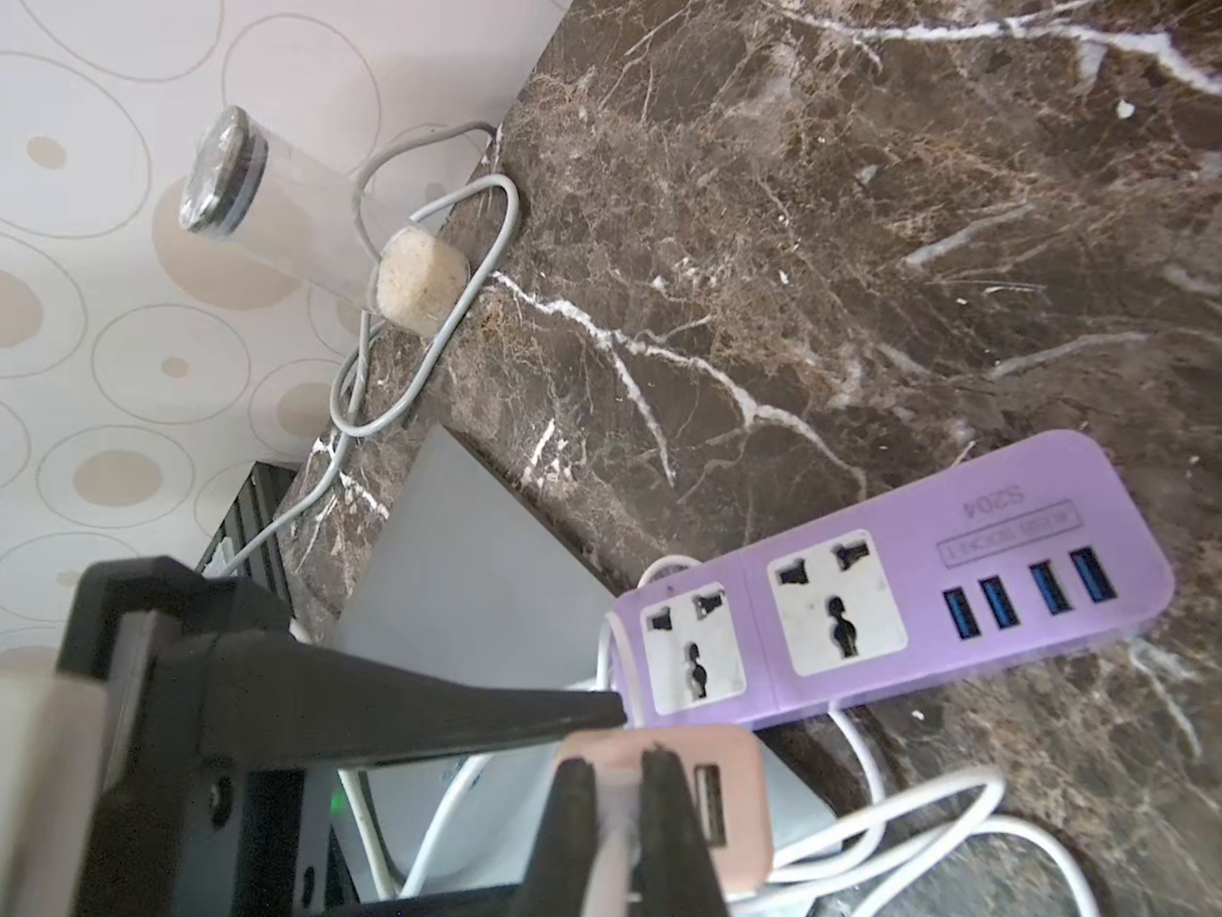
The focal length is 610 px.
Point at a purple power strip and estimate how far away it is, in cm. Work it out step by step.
Position in the image: (1001, 564)
Edge pixels: (636, 657), (1142, 519)
Apparent span = sqrt((1142 - 636)^2 + (657 - 519)^2) = 524 px
Actual span ≈ 14.8 cm
Depth = focal length * actual span / apparent span = 610 * 14.8 / 524 = 17.2 cm
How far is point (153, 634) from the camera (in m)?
0.118
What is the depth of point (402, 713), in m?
0.117
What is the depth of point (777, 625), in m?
0.191
